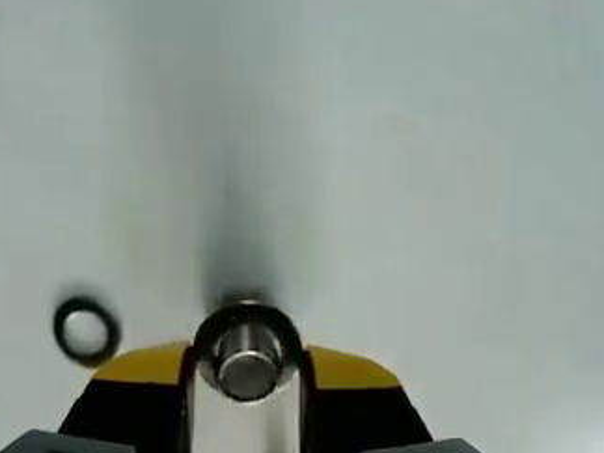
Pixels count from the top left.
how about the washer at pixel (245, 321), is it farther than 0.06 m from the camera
Yes.
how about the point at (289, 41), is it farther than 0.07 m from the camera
Yes.
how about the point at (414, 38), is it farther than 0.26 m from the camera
No.
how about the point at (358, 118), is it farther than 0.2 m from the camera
No.
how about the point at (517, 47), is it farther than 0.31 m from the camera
No.
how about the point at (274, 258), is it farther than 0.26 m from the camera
No.
